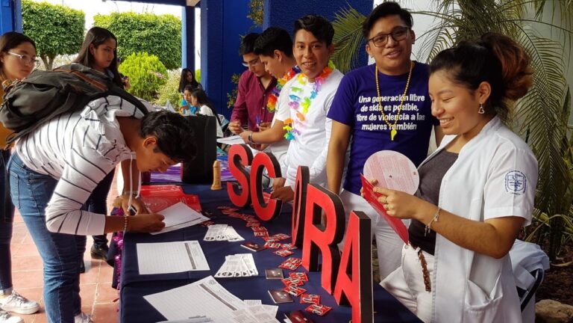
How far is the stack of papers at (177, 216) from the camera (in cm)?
190.2
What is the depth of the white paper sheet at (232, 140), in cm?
285.2
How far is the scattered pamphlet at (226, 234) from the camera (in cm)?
172.2
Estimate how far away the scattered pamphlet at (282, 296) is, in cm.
121.3
